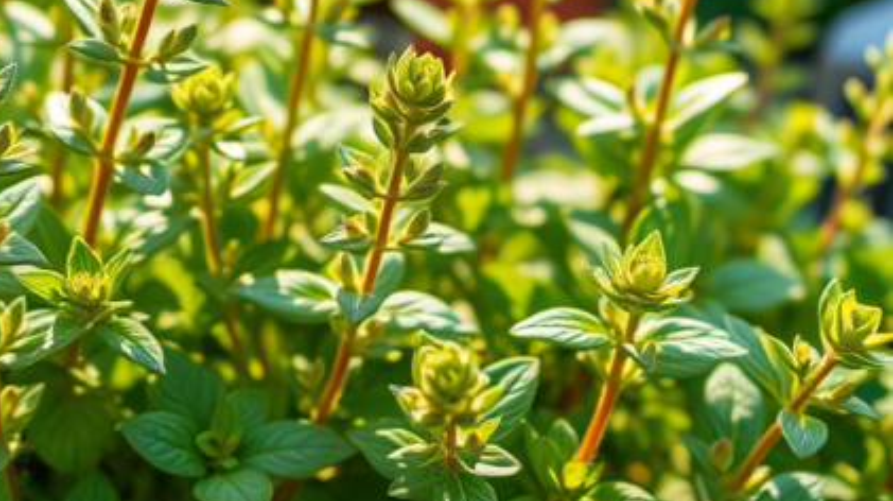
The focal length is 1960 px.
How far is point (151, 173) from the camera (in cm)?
43.4
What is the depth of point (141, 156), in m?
0.438
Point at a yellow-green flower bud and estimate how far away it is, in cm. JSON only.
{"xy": [641, 277], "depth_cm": 41.1}
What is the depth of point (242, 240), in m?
0.495
